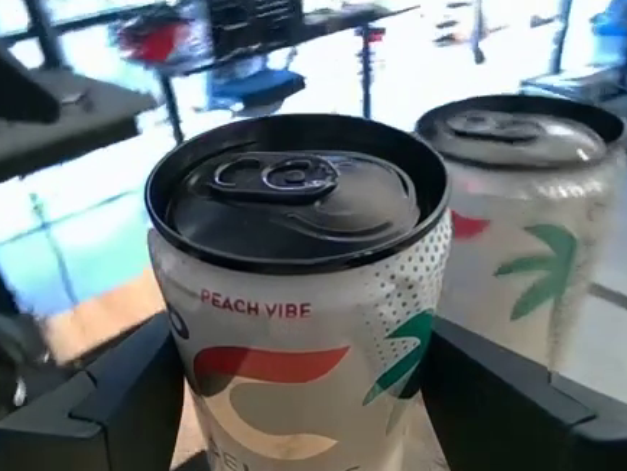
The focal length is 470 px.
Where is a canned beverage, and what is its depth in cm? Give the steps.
Pixel: (298, 198)
Endpoints: (169, 312), (434, 312)
Apparent span = 434 − 169 = 265 px
Actual span ≈ 4.4 cm
Depth = focal length × actual span / apparent span = 470 × 4.4 / 265 = 7.8 cm
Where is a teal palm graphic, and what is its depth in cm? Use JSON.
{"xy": [552, 263], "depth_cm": 12.0}
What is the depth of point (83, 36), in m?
2.688
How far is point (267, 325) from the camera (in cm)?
6.9
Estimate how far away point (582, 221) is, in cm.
11.4
